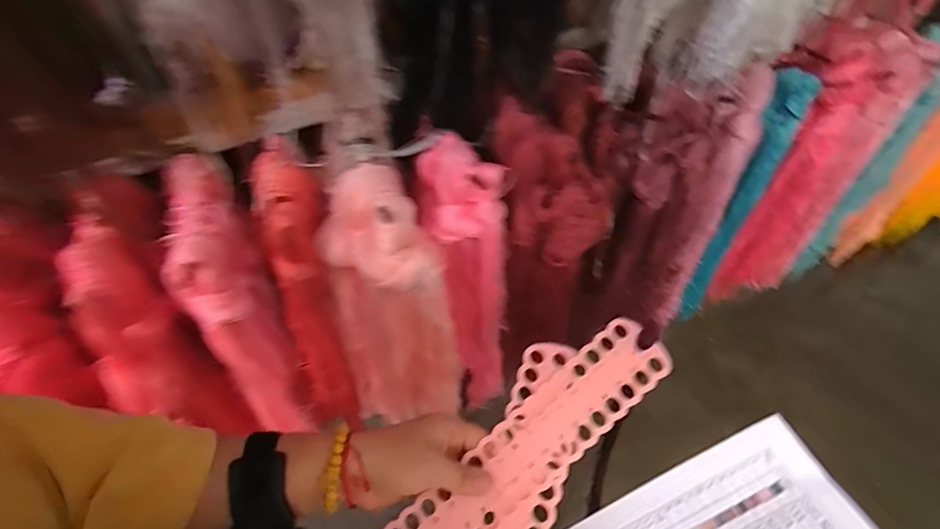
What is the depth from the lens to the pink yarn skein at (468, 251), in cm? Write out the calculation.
Opposite edges: (466, 141), (466, 406)
Real span across the line of sight ≈ 35.8 cm
Span in the image = 406 − 141 = 265 px
Focal length ≈ 470 px
Distance from the camera = focal length × real span / span in the image = 470 × 35.8 / 265 = 63.5 cm
